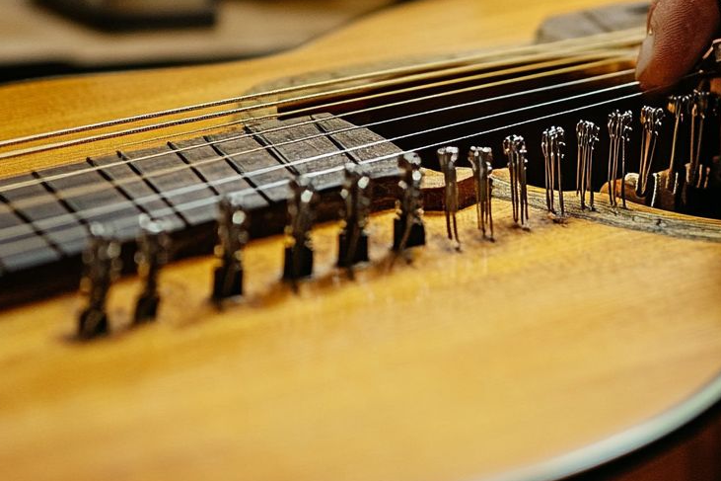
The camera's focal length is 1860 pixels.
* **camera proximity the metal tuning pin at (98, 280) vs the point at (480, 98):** the metal tuning pin at (98, 280)
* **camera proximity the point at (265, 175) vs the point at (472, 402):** the point at (472, 402)
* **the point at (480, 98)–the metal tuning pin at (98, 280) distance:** 18.5 cm
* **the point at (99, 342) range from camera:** 50.2 cm
